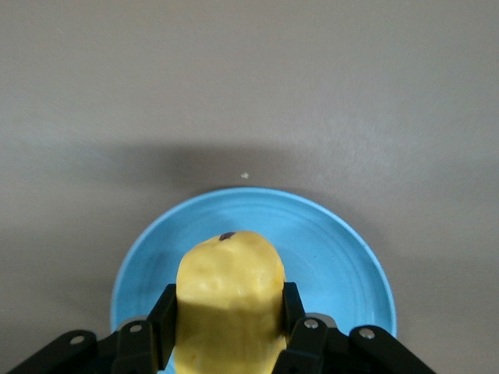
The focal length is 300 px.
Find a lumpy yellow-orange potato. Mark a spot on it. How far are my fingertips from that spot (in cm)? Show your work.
Where the fingertips would meet: at (231, 298), depth ≈ 16.4 cm
Lumpy yellow-orange potato: at (231, 278), depth ≈ 13.5 cm
Forward = object depth - fingertip depth = 13.5 - 16.4 = -2.9 cm
Right of the fingertips ≈ 0.2 cm
Down from the fingertips ≈ -1.9 cm
Total distance = √(forward² + right² + down²) = √((-2.9)² + 0.2² + (-1.9)²) = 3.5 cm
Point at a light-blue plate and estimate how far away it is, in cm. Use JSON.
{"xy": [335, 269], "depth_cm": 21.7}
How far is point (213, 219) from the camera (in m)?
0.217
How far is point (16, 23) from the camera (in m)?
0.223
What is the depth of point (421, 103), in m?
0.208
